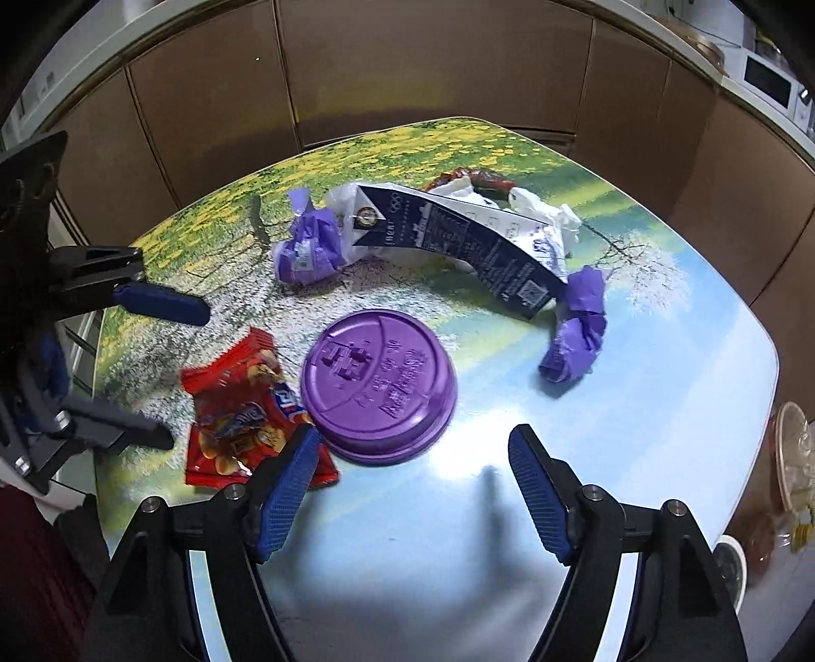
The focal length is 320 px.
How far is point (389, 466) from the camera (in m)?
0.14
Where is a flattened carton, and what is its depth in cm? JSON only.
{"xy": [472, 244], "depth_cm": 17.2}
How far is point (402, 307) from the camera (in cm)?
19.8
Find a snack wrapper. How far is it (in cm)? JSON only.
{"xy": [239, 407], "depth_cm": 12.2}
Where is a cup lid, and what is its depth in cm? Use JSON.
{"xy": [379, 385], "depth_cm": 14.7}
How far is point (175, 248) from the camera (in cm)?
26.3
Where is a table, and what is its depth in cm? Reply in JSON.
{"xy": [662, 458], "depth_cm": 13.4}
